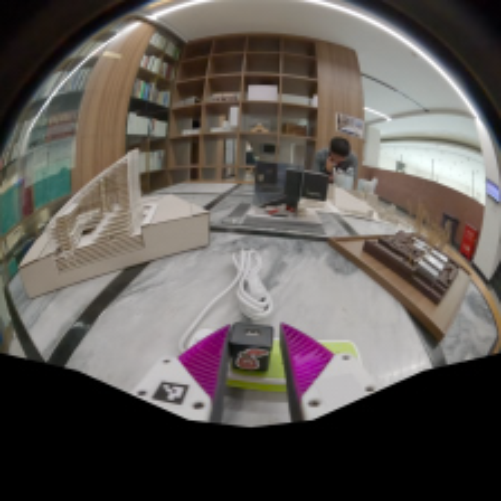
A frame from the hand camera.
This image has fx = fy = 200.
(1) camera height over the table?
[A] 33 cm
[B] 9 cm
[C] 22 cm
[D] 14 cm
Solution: C
